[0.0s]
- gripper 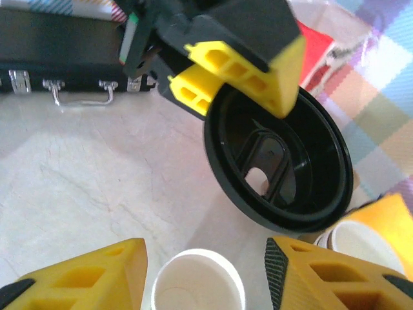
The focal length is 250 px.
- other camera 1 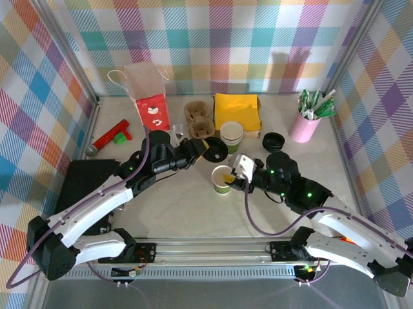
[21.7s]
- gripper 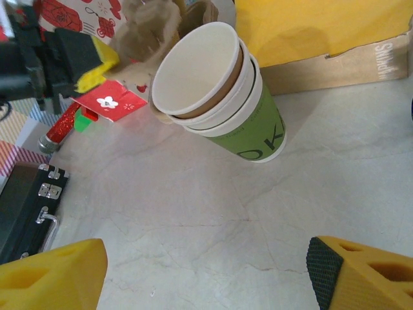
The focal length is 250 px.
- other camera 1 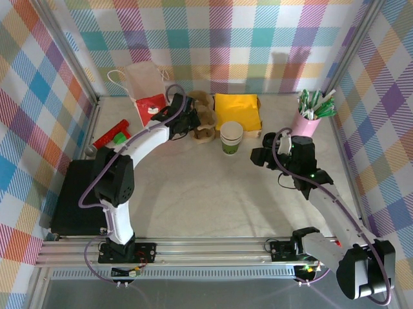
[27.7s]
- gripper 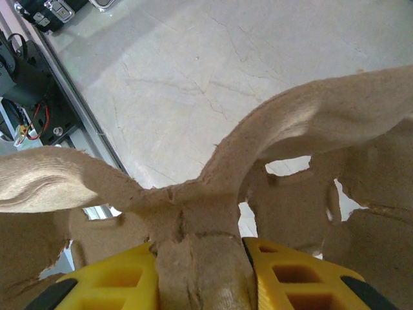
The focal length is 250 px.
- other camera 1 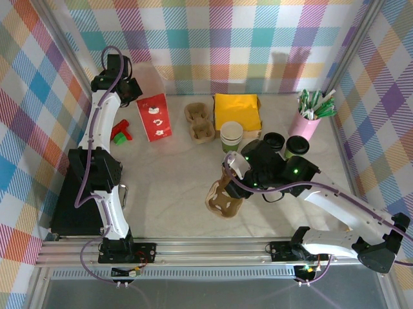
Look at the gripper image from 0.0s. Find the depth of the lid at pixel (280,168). 15 centimeters
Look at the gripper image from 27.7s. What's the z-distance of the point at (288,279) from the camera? 7 centimeters
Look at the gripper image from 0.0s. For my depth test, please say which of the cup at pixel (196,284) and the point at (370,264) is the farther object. The cup at pixel (196,284)
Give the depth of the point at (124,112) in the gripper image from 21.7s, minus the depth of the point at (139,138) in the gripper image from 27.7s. 16 centimeters
